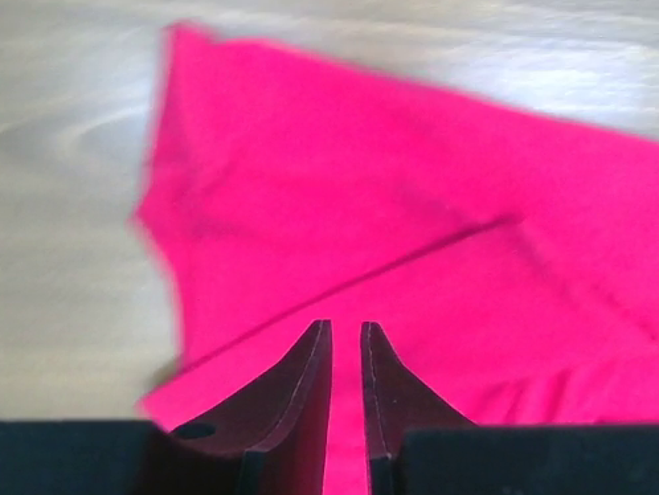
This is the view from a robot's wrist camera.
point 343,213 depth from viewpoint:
8.9 inches.
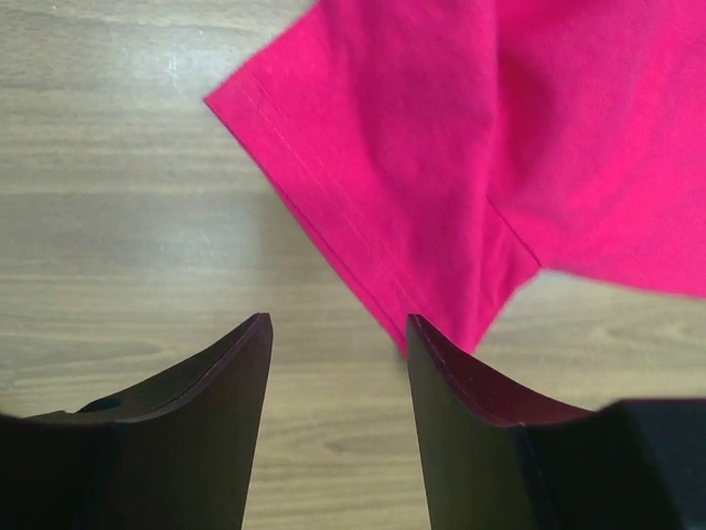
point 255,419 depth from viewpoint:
4.8 inches.
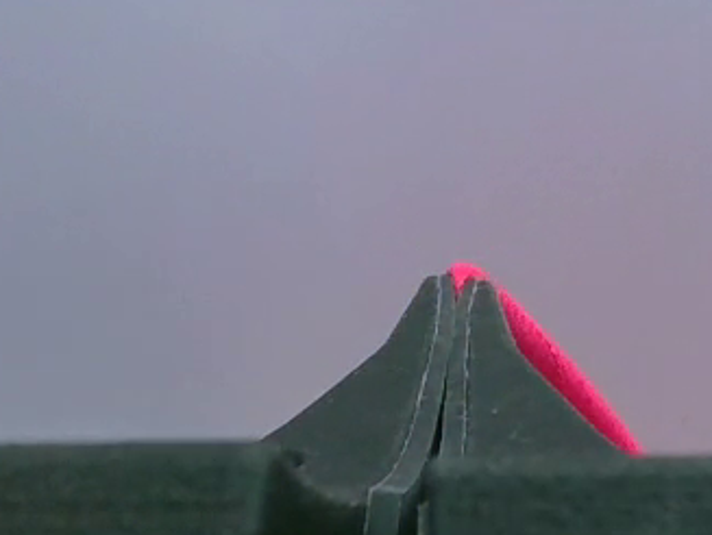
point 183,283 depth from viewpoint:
29.0 inches.
